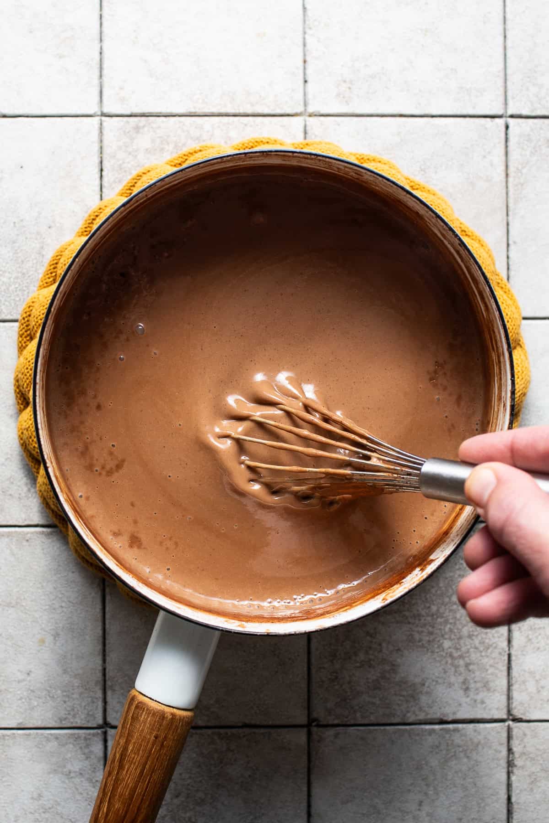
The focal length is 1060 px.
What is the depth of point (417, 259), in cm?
46.3
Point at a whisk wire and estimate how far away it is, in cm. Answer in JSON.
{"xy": [348, 451], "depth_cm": 46.5}
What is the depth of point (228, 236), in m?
0.464
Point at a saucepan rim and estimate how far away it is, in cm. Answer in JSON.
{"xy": [200, 612], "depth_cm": 44.4}
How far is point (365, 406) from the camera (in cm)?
46.2
